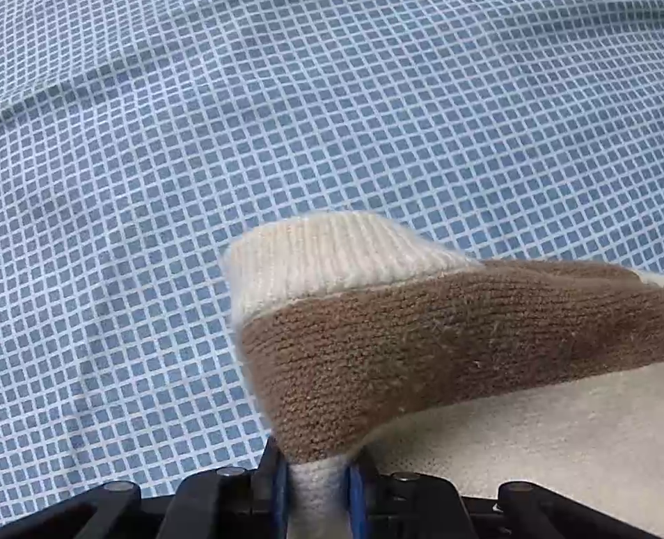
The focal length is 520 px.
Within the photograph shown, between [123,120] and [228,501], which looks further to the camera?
[123,120]

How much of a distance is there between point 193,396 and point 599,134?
21.7 centimetres

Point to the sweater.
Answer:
(460, 347)

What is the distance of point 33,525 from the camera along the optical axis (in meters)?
0.069

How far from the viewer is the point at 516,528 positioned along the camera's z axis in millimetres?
77

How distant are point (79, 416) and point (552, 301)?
7.01 inches

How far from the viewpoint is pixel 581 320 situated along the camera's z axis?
0.446 ft

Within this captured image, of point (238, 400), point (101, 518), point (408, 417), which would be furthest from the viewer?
point (238, 400)

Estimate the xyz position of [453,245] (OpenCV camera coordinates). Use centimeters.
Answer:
(4.9, -1.0, 20.6)

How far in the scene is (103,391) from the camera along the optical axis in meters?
0.189

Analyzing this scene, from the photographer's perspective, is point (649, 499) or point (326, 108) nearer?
point (649, 499)

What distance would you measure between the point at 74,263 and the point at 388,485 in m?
0.168

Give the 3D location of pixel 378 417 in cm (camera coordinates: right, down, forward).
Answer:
(1.2, 3.7, 12.5)

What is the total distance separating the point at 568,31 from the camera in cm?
23.6

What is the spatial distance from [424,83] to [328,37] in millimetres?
51

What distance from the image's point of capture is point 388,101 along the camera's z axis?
223 millimetres

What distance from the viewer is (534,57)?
0.759 ft

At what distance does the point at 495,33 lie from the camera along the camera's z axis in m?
0.234
